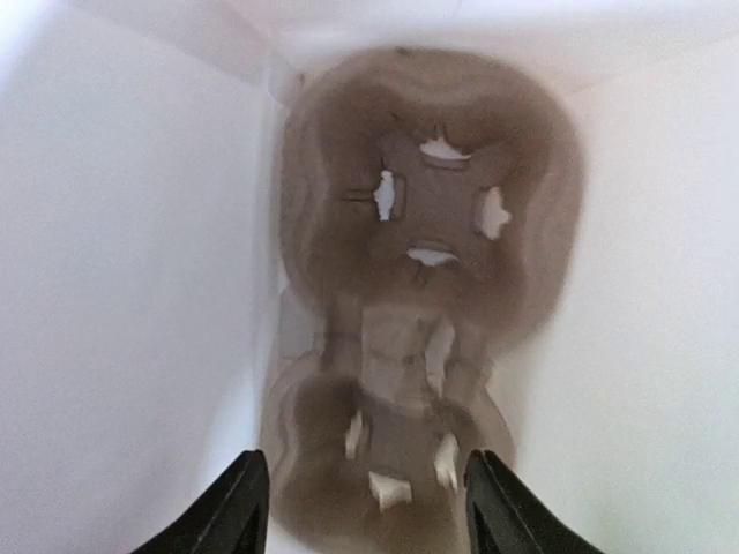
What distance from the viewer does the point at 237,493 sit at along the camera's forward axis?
71 mm

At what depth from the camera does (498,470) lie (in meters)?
0.08

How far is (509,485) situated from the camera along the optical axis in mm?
72

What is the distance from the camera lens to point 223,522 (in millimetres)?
62

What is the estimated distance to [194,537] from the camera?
2.13 inches
